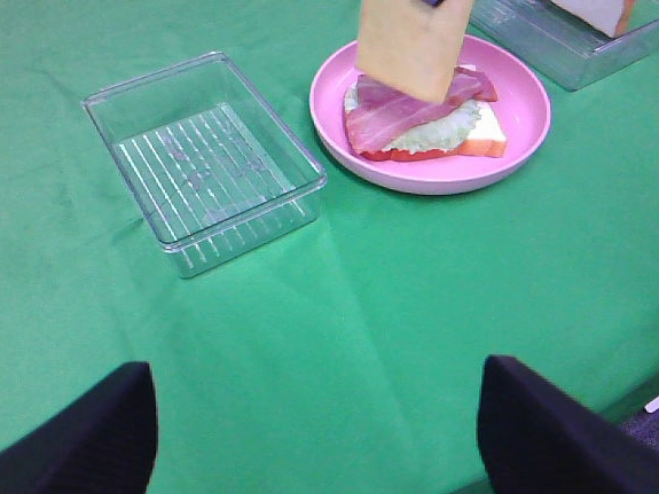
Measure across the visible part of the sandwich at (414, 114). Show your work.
True span: about 13.1 cm
Edge pixels: (344, 118), (491, 110)
Apparent span = sqrt((491 - 344)^2 + (118 - 110)^2) = 147 px
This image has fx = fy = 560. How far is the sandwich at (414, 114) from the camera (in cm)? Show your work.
Depth = focal length * true span / apparent span = 560 * 13.1 / 147 = 49.9 cm
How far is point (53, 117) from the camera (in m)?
0.54
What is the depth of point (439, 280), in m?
0.42
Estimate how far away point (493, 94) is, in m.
0.51
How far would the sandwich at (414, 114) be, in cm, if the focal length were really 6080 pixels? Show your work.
Depth = focal length * true span / apparent span = 6080 * 13.1 / 147 = 541.8 cm
